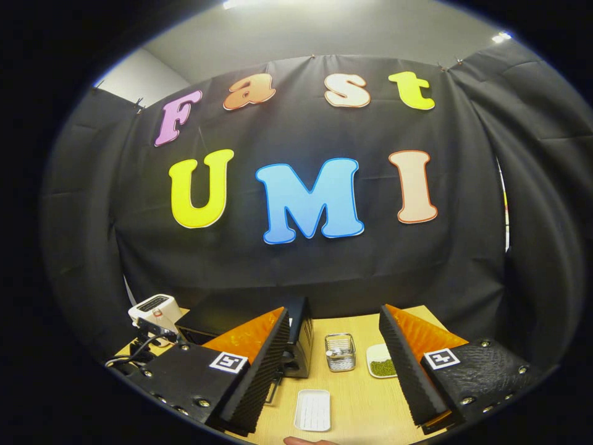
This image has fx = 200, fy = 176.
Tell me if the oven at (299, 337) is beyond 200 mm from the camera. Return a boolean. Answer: true
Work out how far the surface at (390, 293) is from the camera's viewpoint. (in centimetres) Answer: 62.6 cm
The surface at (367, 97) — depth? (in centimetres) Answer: 61.0 cm
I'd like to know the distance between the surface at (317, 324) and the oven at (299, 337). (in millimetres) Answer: 295 mm
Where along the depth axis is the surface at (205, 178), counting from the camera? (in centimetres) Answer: 67.6 cm
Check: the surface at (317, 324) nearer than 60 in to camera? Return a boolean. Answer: true
